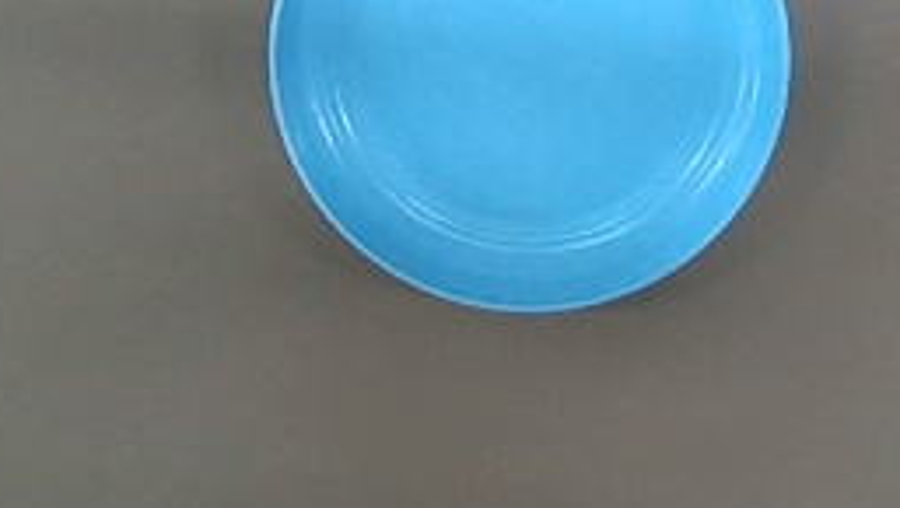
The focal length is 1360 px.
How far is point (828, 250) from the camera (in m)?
0.56
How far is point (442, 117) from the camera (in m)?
0.54
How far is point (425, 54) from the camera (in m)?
0.53
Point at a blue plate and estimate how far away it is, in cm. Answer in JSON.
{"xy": [530, 36], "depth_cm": 53.3}
